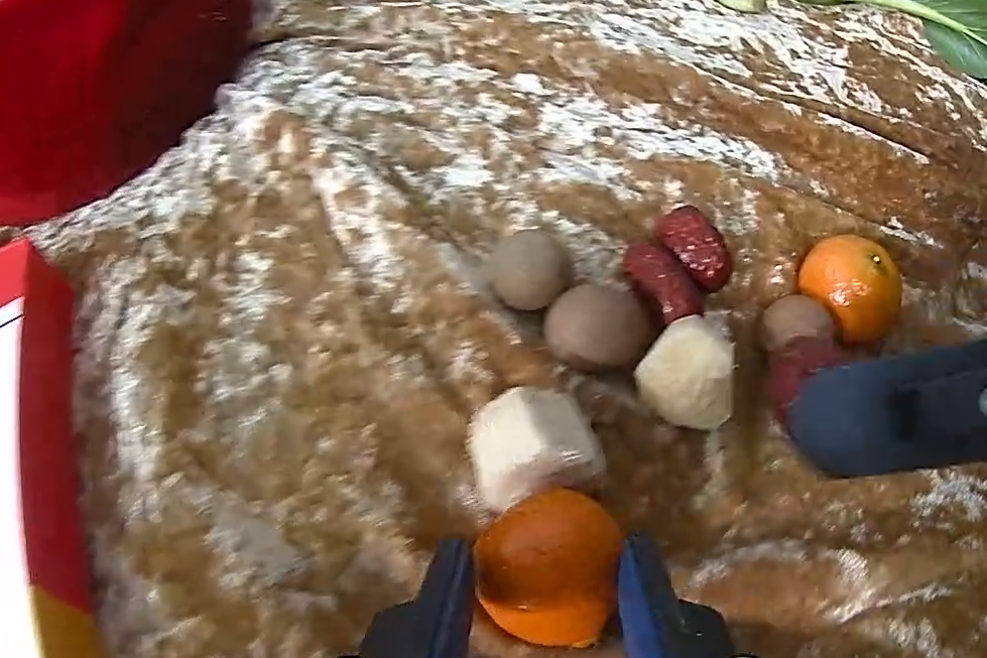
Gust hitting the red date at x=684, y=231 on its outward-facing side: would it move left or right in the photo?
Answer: Left
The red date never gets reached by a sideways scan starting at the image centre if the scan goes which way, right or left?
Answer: Left
